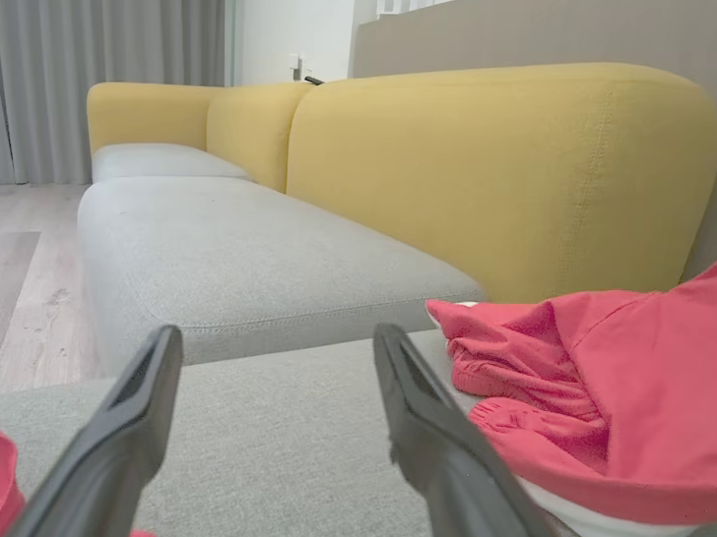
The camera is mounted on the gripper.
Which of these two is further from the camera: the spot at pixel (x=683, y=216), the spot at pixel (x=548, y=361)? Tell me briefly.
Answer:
Looks like the spot at pixel (x=683, y=216).
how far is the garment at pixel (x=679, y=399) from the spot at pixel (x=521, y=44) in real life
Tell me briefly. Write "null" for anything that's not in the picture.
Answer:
~1119 mm
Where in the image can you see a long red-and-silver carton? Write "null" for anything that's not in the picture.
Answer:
null
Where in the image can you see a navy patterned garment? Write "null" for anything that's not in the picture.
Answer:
null
